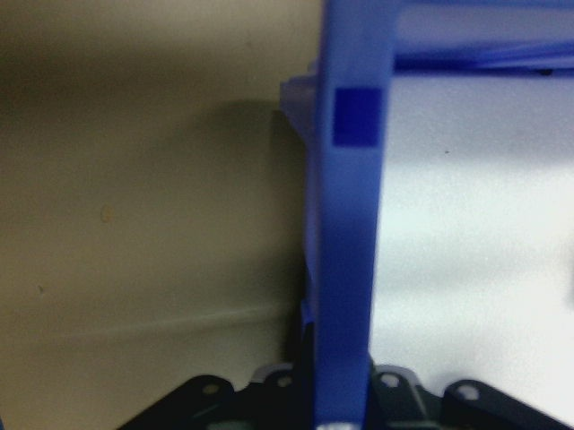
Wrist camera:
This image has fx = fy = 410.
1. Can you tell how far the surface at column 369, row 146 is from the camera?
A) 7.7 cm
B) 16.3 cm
A) 7.7 cm
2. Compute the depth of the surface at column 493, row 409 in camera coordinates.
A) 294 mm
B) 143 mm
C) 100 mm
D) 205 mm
C) 100 mm
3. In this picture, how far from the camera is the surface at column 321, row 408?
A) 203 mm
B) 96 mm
B) 96 mm
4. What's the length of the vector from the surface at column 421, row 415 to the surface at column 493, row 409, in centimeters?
1.7 cm
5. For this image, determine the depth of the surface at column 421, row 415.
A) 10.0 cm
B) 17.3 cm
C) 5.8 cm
A) 10.0 cm
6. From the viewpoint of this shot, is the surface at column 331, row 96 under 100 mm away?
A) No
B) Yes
B) Yes
